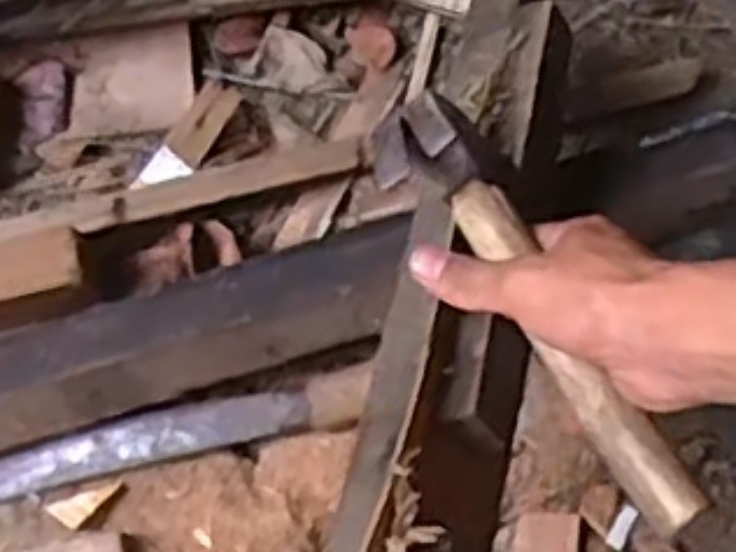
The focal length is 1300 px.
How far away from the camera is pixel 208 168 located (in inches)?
34.41

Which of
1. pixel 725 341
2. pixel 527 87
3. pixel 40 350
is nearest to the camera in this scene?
pixel 725 341

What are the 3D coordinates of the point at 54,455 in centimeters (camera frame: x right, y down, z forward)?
(-19.1, 10.9, 82.8)

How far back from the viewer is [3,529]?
2.700ft

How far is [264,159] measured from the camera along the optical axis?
2.819 ft

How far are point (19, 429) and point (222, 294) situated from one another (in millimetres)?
142

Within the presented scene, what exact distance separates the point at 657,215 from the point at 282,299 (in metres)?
0.225

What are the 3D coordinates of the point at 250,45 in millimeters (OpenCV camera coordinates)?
(-81, -159, 899)

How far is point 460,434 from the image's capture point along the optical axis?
590mm

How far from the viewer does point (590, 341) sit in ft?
1.677

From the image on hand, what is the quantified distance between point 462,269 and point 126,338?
29.2cm

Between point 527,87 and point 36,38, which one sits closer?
point 527,87

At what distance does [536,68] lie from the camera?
72.2 centimetres

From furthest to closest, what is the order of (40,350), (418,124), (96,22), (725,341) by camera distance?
(96,22) > (40,350) > (418,124) > (725,341)

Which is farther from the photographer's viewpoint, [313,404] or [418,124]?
[313,404]

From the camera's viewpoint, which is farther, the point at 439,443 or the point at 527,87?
the point at 527,87

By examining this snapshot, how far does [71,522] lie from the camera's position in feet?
2.653

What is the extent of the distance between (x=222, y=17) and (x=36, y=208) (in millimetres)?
180

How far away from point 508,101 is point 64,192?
339mm

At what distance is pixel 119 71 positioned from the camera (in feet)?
2.970

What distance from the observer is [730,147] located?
2.414ft

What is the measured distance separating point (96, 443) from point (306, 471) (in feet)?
0.423

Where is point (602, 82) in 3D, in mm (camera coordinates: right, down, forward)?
(155, -128, 853)
